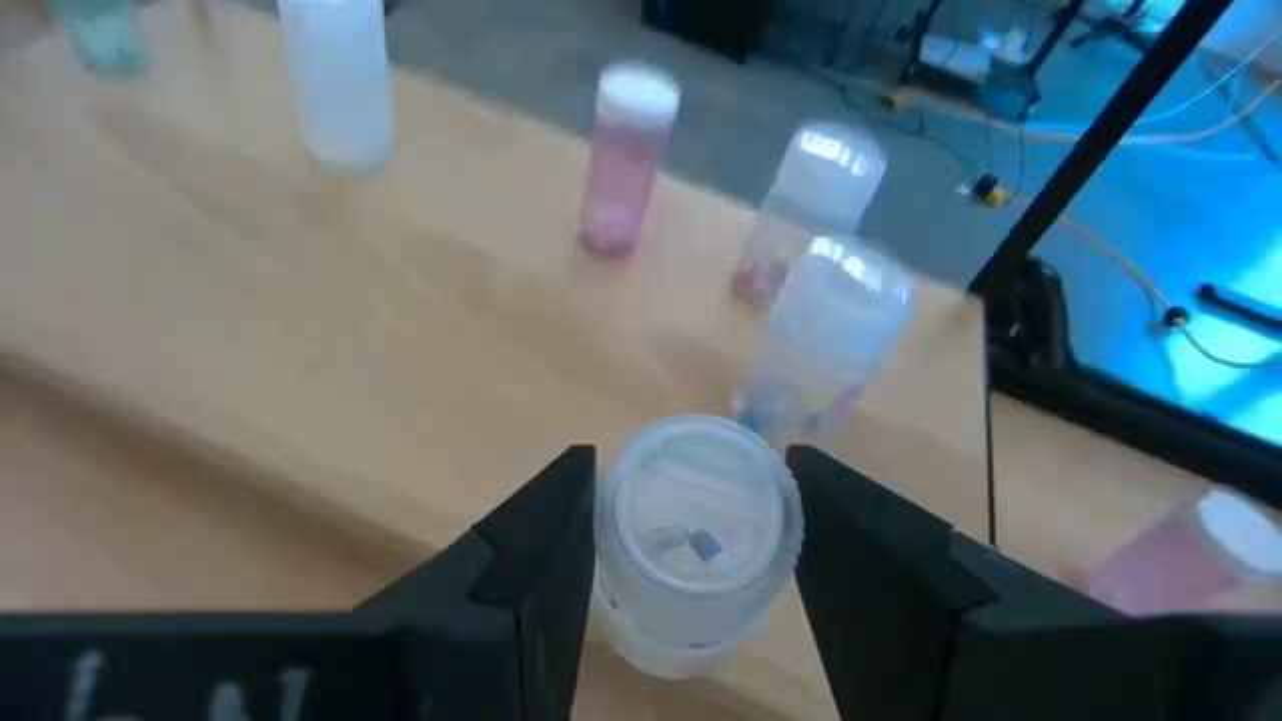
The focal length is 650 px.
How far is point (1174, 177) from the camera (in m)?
2.721
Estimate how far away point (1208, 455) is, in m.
0.299
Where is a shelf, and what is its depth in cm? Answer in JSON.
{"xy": [303, 341], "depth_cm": 19.4}
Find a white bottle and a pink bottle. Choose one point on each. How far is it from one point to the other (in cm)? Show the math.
White bottle: pixel (337, 79), depth ≈ 22.8 cm
Pink bottle: pixel (623, 157), depth ≈ 22.8 cm
Difference in the image plane ≈ 10.5 cm
Depth difference = 22.8 − 22.8 = 0.0 cm
Total distance = √(difference in the image plane² + depth difference²) = √(10.5² + 0.0²) = 10.5 cm
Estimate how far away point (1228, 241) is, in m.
2.422
